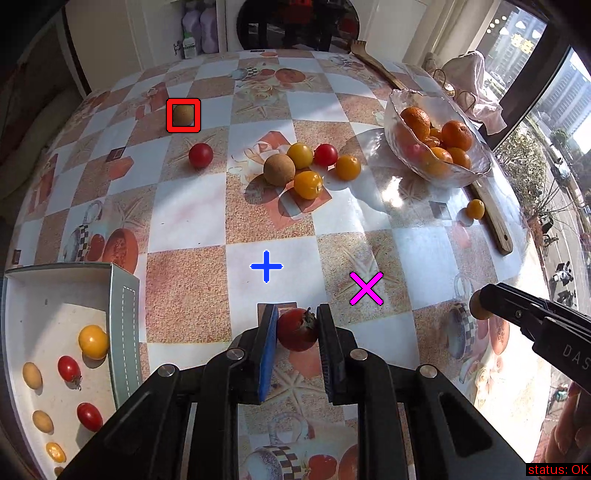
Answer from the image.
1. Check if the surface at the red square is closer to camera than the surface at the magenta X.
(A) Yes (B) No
(B) No
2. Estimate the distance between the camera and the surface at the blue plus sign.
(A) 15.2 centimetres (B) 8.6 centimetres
(A) 15.2 centimetres
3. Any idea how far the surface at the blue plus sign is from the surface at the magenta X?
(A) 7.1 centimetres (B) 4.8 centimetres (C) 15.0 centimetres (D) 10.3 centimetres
(A) 7.1 centimetres
